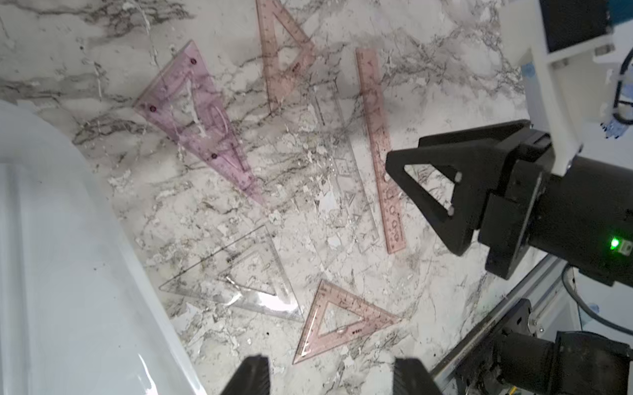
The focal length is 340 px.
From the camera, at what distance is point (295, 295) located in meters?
0.30

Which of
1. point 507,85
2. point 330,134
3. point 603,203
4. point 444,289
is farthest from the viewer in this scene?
point 507,85

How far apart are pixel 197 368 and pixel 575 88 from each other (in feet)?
0.94

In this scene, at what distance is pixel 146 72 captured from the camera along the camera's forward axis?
236 millimetres

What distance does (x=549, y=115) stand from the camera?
0.553 ft

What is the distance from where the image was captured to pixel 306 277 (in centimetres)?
30.5

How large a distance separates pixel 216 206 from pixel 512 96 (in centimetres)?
52.9

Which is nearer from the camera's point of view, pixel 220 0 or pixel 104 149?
pixel 104 149

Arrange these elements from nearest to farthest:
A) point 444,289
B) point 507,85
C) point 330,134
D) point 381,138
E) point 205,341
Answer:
1. point 205,341
2. point 330,134
3. point 381,138
4. point 444,289
5. point 507,85

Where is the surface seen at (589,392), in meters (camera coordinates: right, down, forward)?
(0.283, 0.188, 0.343)

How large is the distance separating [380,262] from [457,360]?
175 millimetres

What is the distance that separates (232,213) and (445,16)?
39.3 centimetres

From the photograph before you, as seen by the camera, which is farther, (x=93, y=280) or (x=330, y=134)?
(x=330, y=134)

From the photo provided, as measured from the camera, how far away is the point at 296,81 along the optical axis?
0.30 m

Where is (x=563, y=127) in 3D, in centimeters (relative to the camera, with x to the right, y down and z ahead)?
(12.7, -3.4, 16.7)

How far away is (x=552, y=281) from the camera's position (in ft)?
1.92

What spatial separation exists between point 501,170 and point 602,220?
4.9 centimetres

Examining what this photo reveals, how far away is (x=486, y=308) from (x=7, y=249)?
0.51 metres

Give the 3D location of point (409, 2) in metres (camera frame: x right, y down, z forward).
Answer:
(0.116, -0.228, 0.405)

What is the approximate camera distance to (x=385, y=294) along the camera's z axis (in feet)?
1.18

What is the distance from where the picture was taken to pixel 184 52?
0.25m

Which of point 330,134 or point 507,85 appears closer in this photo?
point 330,134

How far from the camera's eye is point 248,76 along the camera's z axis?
28.0 cm
